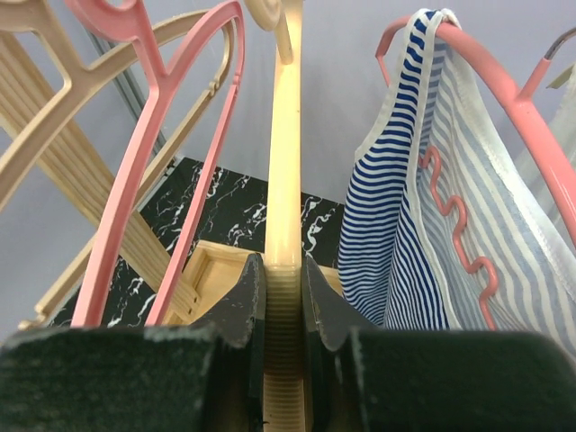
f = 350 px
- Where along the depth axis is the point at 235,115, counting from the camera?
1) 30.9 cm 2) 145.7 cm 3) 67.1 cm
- 3
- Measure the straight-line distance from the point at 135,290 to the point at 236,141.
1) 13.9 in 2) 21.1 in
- 1
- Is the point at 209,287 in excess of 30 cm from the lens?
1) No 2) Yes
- 2
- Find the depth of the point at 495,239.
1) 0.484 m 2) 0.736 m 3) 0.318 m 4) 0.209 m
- 4
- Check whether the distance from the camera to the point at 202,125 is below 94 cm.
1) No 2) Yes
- 2
